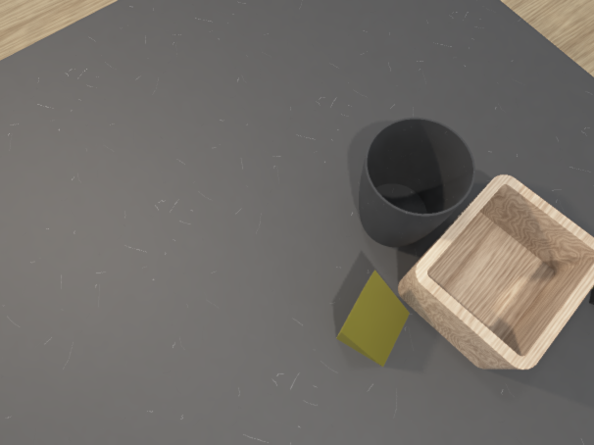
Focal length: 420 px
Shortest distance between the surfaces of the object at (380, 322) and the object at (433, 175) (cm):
3.3
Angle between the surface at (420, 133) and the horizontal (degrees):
89
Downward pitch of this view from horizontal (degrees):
71
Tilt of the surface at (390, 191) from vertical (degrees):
90
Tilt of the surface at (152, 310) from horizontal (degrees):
0
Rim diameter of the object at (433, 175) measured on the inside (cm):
7.0
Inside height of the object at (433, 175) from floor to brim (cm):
9.5
